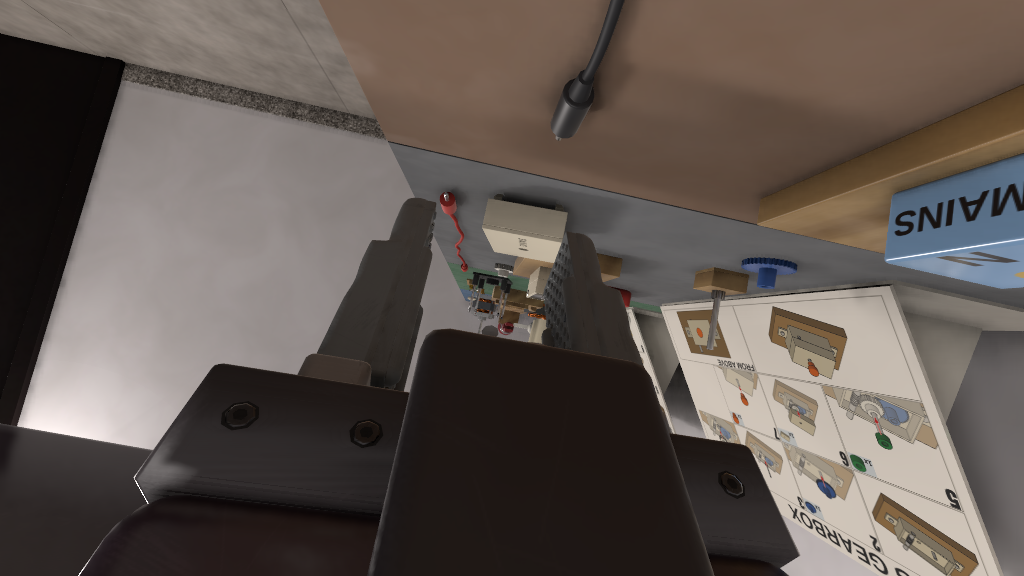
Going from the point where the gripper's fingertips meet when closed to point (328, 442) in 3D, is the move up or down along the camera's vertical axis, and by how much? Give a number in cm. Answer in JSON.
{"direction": "down", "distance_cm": 3.6}

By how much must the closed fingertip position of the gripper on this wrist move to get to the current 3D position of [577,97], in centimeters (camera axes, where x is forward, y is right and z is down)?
(-0.1, 3.0, -5.4)

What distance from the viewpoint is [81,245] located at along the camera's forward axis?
80.33 inches

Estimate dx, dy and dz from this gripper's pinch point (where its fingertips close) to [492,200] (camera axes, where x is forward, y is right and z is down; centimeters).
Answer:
(15.6, -0.8, -4.9)

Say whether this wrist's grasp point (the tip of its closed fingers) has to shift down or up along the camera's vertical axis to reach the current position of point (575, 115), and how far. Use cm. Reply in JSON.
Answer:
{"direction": "up", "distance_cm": 5.1}

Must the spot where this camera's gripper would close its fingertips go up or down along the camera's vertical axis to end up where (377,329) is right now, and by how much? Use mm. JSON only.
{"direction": "down", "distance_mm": 23}

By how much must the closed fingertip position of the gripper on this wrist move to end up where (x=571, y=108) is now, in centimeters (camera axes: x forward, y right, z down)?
(0.3, 2.8, -5.2)

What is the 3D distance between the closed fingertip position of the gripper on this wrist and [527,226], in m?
0.156

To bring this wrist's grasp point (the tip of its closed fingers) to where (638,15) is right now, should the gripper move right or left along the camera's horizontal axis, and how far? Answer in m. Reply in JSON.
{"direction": "right", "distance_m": 0.043}

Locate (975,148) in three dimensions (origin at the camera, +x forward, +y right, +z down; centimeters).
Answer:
(13.1, 13.9, -4.2)

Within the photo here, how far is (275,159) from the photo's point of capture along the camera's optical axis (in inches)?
84.40

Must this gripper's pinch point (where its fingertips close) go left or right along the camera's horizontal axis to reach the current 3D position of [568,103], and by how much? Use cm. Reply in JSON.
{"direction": "right", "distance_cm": 2.7}

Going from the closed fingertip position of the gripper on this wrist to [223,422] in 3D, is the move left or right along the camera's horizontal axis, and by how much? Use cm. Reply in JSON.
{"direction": "left", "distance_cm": 3.4}

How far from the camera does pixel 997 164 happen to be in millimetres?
133

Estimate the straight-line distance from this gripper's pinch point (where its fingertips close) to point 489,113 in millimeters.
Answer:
79

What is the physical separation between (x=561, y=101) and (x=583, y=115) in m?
0.010

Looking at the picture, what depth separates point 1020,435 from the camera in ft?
1.345

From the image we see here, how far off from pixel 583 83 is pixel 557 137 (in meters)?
0.046

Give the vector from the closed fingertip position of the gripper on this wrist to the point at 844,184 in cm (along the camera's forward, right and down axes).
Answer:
(2.0, 14.2, -2.8)
